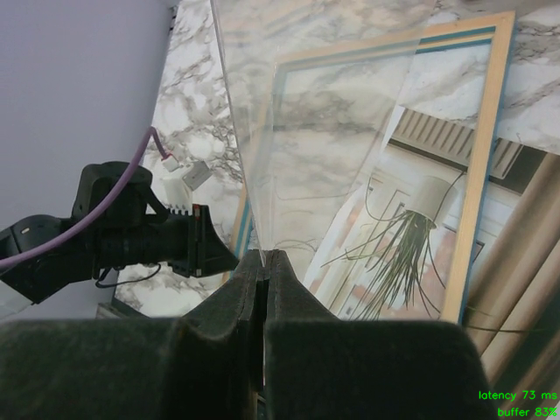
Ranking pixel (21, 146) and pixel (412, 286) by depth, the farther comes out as pixel (21, 146).
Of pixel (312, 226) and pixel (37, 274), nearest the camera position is pixel (37, 274).
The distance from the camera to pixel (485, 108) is 37 centimetres.
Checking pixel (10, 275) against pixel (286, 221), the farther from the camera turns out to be pixel (286, 221).
